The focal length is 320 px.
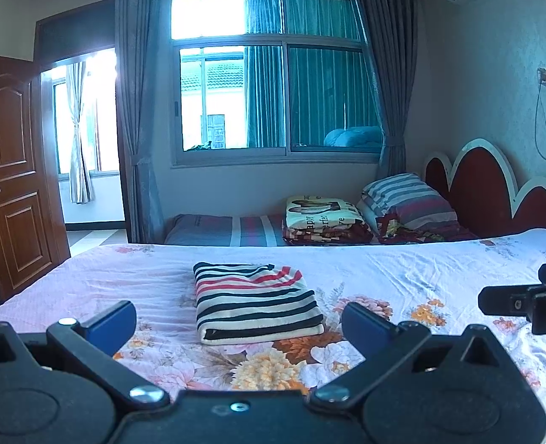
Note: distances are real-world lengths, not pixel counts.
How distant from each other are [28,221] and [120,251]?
1.663 metres

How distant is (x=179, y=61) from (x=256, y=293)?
83.47 inches

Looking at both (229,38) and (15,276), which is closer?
(15,276)

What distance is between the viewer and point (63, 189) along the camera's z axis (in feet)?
11.170

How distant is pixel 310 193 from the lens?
234.5cm

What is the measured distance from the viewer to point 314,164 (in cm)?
231.6

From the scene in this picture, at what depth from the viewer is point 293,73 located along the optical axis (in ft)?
7.350

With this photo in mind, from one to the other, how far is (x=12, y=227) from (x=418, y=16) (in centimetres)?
356.7

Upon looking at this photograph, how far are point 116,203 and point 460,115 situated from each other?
3663 mm

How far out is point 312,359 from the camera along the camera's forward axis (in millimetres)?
422

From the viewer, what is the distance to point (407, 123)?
88.50 inches

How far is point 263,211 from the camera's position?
2.336m

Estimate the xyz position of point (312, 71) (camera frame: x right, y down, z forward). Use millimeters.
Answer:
(335, -1173, 2262)

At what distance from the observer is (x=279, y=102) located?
2.312 metres

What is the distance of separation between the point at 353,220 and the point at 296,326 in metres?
1.336

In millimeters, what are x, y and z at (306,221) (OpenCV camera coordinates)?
(188, -4, 1754)

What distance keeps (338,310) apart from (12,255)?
7.333 feet

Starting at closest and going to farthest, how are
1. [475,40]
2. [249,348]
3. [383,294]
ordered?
[249,348] → [383,294] → [475,40]

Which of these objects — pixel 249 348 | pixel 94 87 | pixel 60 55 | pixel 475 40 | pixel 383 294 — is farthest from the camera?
pixel 94 87

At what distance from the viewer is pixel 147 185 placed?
2.094m

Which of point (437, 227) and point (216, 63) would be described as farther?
point (216, 63)

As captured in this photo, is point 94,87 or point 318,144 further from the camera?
point 94,87

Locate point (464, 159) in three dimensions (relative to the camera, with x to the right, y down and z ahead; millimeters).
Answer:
(1315, -422, 1828)
